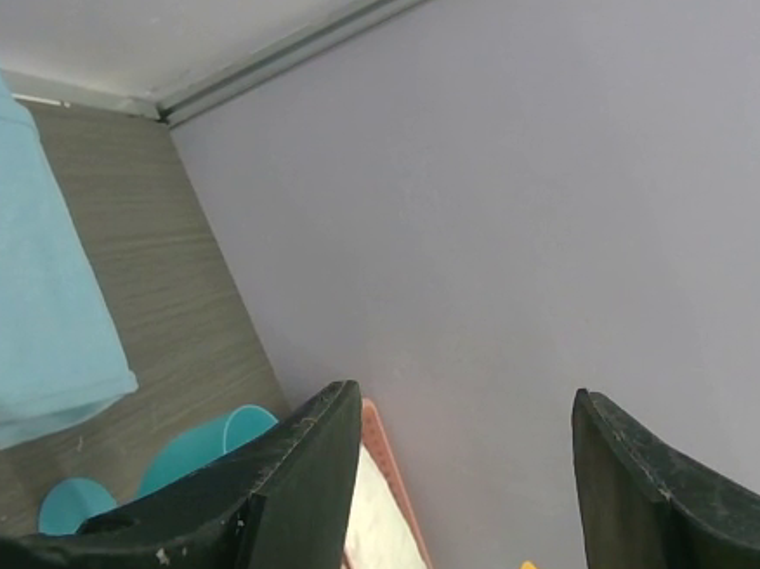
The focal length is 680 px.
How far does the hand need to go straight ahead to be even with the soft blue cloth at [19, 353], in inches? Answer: ~7.5 inches.
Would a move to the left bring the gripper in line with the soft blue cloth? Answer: Yes.
